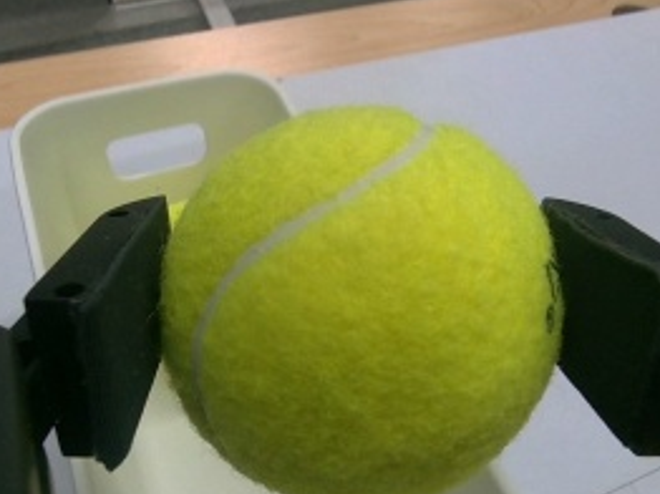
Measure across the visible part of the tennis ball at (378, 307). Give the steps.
Real size ≈ 6.6 cm
Edges: (162, 307), (560, 307)
Apparent size = 560 - 162 = 398 px
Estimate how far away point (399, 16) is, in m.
0.457
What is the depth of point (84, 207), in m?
0.230
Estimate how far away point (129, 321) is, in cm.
8.6
